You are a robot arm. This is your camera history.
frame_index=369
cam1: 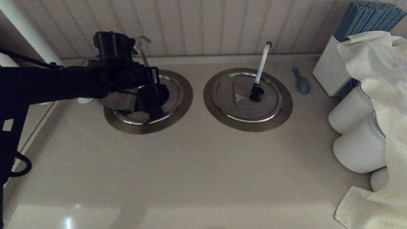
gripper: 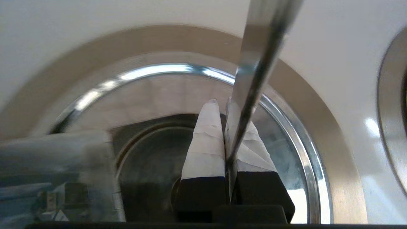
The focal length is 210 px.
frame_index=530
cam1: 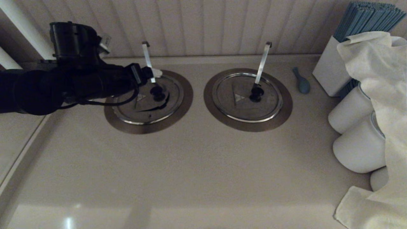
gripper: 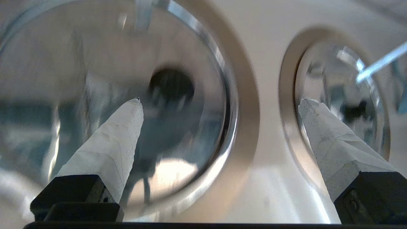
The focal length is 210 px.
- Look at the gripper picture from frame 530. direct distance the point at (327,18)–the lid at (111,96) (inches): 15.5
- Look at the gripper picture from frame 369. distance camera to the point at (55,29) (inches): 7.1
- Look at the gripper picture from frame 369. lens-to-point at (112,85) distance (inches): 6.8
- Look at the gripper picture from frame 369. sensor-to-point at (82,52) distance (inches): 7.0
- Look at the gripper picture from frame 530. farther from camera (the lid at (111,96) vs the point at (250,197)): point at (250,197)
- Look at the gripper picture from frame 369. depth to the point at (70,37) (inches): 7.2
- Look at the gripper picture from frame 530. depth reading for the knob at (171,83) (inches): 9.1
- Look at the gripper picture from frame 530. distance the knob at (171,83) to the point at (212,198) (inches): 5.3
